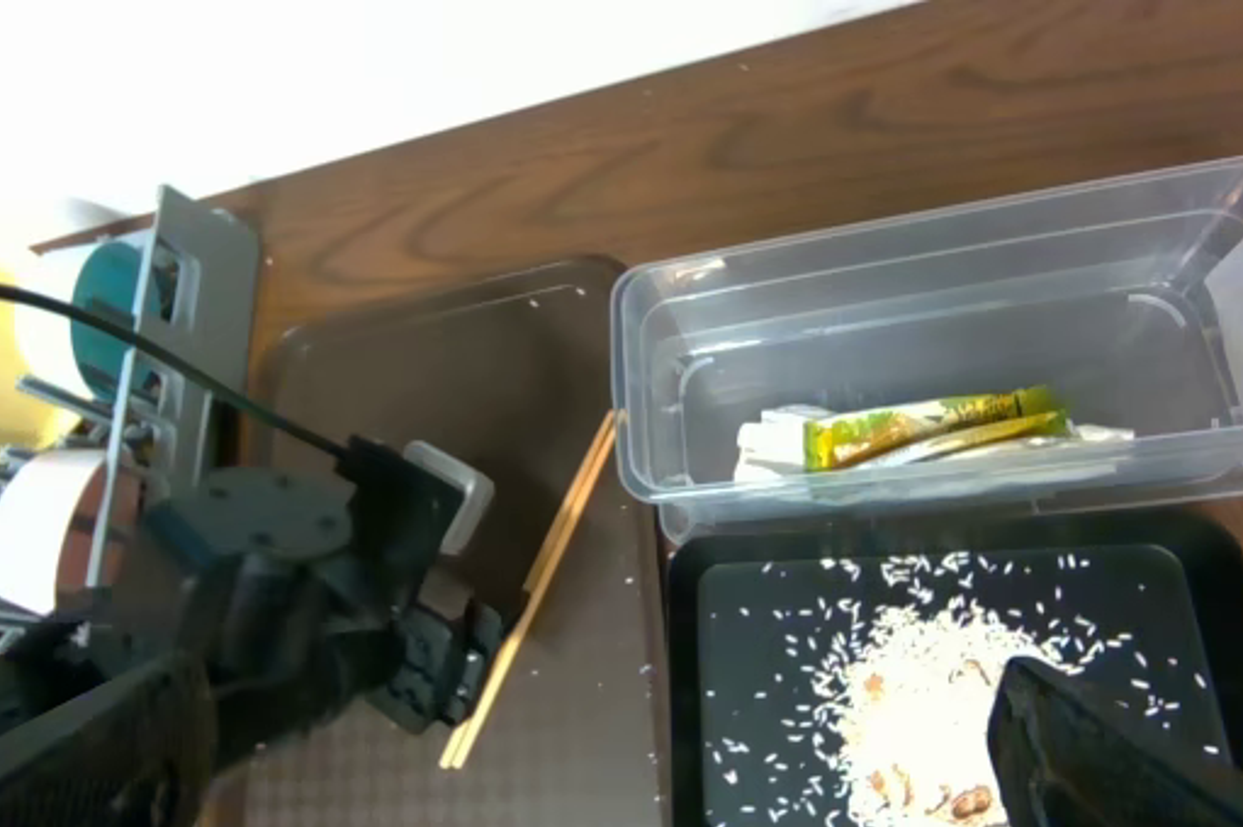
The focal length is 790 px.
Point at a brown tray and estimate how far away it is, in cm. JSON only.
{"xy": [465, 368], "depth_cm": 56.2}
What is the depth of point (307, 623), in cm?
29.0
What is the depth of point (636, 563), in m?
0.477
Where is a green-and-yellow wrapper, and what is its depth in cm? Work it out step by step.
Location: (850, 439)
Endpoints: (807, 448), (1055, 398)
Size in pixels = √((1055 − 807)² + (448 − 398)²) = 253 px
Actual size ≈ 12.8 cm
Distance = focal length × actual size / size in pixels = 790 × 12.8 / 253 = 40.0 cm
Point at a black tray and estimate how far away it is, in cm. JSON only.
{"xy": [1190, 619], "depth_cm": 38.1}
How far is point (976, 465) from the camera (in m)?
0.377
